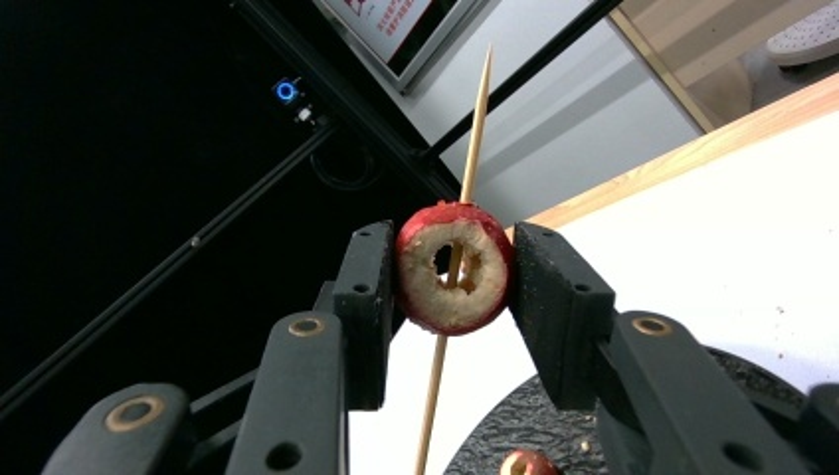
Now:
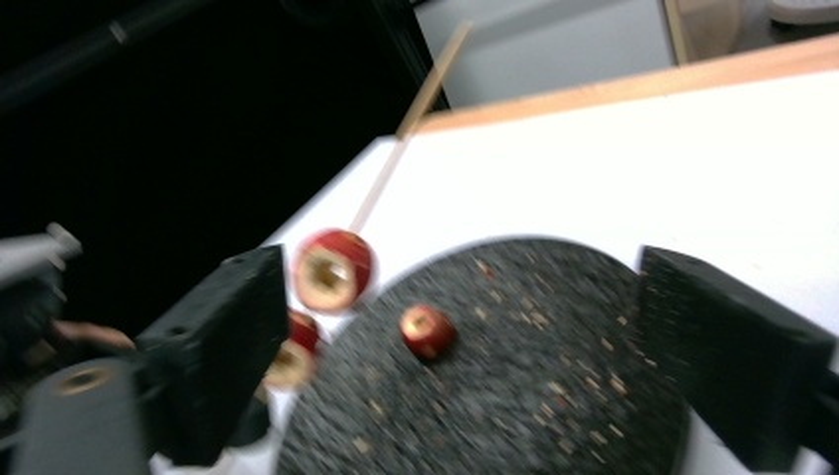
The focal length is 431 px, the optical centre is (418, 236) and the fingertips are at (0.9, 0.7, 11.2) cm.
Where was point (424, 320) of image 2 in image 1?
[524, 468]
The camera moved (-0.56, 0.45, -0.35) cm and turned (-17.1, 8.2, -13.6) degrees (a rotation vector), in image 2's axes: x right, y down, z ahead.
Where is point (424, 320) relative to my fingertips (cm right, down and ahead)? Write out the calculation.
In image 1: (524, 468)
Lens distortion: small
Without the rotation = (524, 468) rotated by (17.1, -8.2, 13.6) degrees = (417, 329)
Parallax in y = 329 - 320 = 9 px, too small to triangulate
Depth ≈ 25.2 cm
Right of the camera = (x - centre x) · depth / focal length = (424 - 418) · 25.2 / 431 = 0.4 cm
Down from the camera = (y - centre y) · depth / focal length = (320 - 236) · 25.2 / 431 = 4.9 cm
Offset = (right, down, depth) - fingertips = (0.4, 4.9, 25.2) - (0.9, 0.7, 11.2) = (-0.5, 4.2, 14.0) cm
Between the fingers? no
